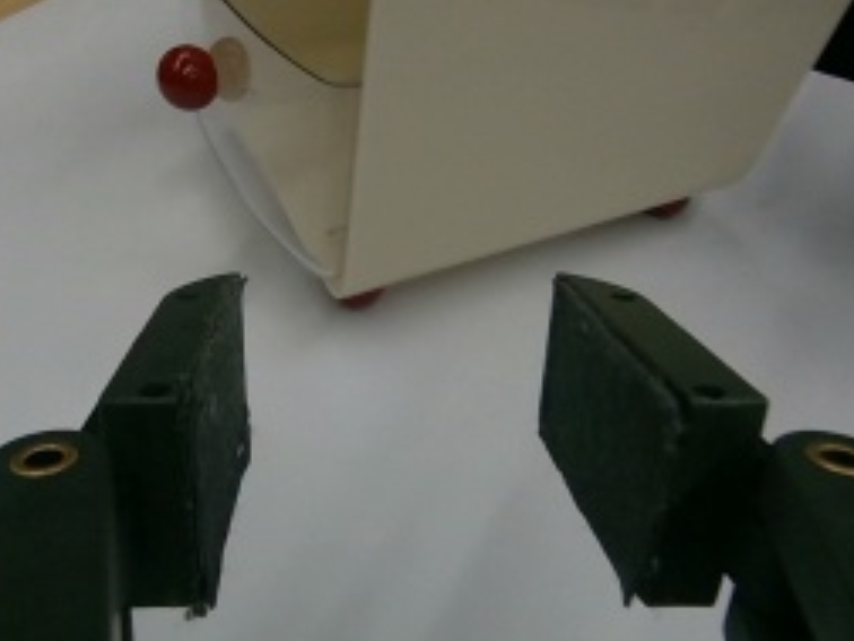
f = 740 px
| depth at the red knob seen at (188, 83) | 20.8 cm. |
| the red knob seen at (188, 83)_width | 1.6 cm. |
